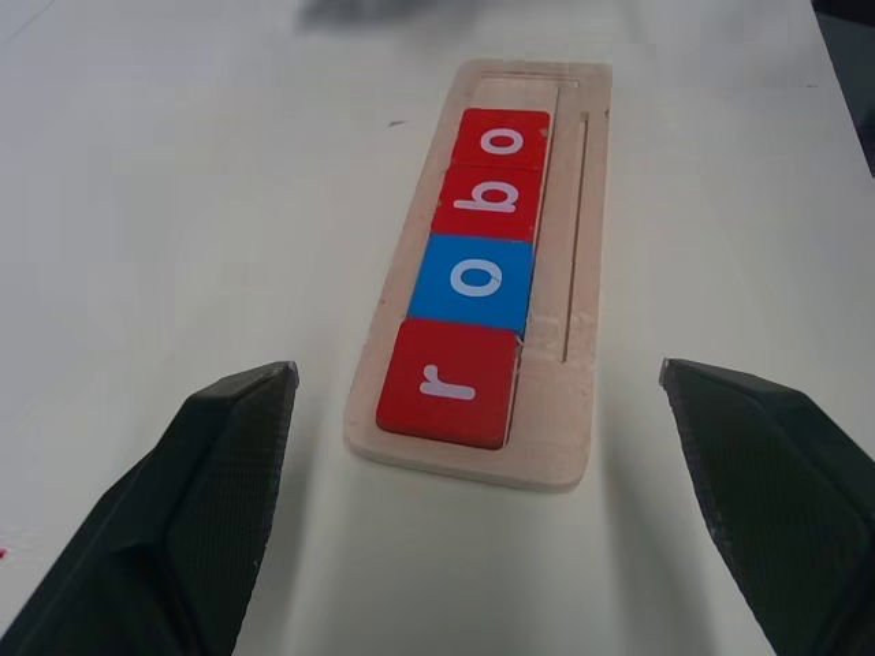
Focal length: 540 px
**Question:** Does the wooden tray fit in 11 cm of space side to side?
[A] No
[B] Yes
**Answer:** B

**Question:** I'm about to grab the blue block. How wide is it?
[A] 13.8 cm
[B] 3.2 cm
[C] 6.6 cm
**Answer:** B

